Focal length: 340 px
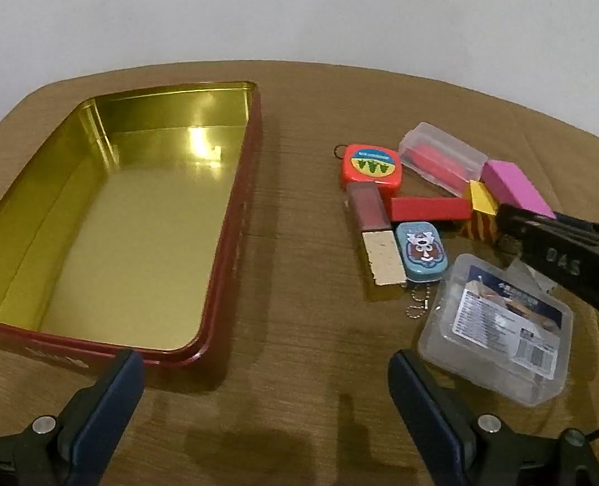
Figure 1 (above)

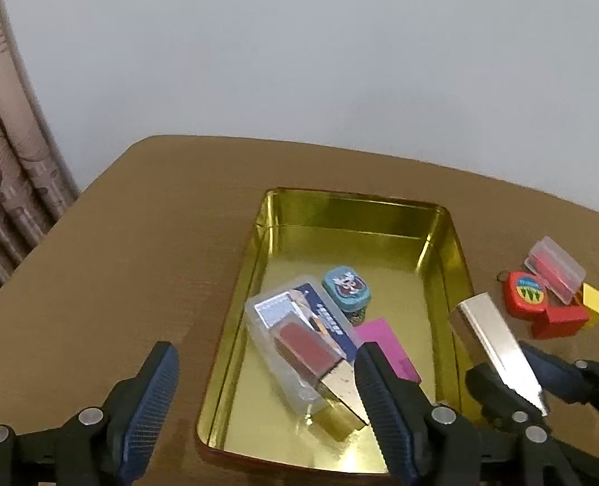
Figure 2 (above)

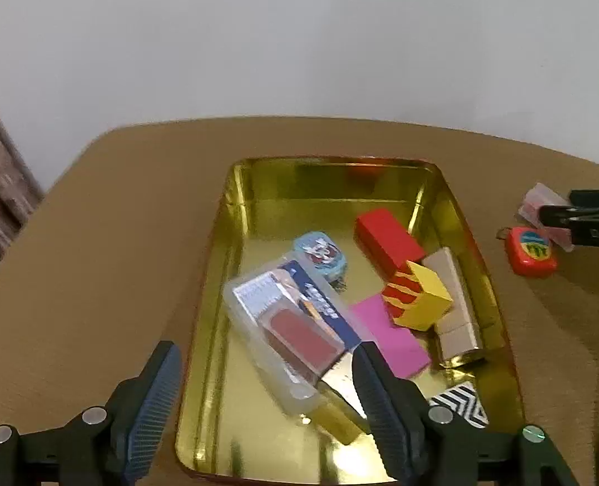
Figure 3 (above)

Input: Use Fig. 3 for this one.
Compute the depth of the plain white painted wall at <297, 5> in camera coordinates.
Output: 13.3 inches
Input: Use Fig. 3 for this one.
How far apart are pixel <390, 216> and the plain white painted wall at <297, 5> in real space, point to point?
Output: 11.0 inches
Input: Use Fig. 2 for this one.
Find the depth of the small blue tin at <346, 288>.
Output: 10.6 inches
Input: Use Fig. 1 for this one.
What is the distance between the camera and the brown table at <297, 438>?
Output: 6.4 inches
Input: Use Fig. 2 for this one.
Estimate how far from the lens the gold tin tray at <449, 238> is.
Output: 11.5 inches
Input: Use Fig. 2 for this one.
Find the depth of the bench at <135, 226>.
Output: 14.1 inches
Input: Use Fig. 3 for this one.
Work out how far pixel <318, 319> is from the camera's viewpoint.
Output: 7.7 inches
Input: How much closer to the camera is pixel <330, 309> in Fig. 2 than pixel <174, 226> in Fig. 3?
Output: 2.8 inches
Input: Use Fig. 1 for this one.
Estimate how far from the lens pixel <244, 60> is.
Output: 15.5 inches
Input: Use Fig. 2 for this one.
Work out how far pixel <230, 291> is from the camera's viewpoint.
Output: 11.8 inches
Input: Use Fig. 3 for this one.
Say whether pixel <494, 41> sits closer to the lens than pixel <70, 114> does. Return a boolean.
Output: True
